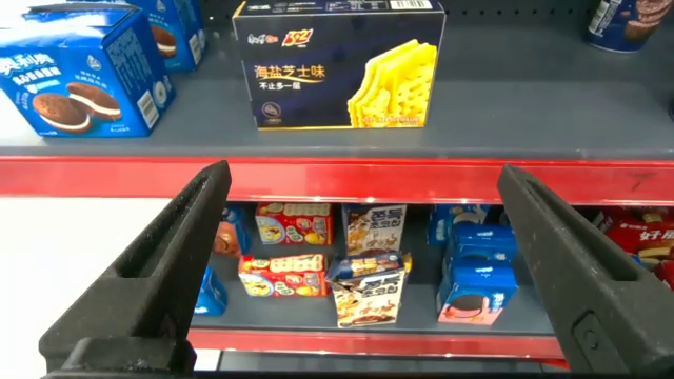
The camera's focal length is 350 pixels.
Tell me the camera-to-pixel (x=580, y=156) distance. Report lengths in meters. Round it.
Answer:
Approximately 0.30 metres.
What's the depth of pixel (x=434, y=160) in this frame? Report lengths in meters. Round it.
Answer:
The depth is 0.30 metres.
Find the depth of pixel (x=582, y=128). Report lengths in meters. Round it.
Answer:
Pixel (x=582, y=128) sits about 0.32 metres away.
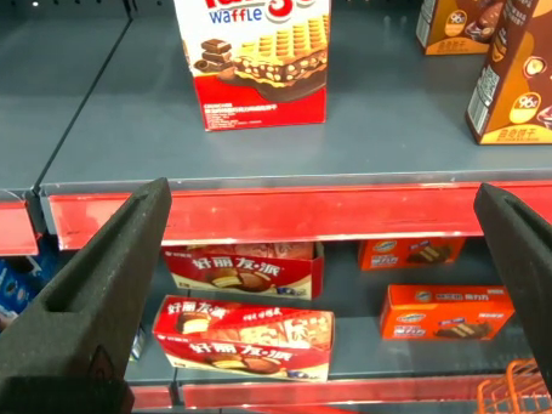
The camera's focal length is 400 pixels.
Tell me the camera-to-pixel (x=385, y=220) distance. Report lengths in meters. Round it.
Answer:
Approximately 0.28 metres.
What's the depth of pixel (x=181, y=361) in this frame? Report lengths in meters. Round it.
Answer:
The depth is 0.57 metres.
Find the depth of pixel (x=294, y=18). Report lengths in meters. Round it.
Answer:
Pixel (x=294, y=18) sits about 0.25 metres away.
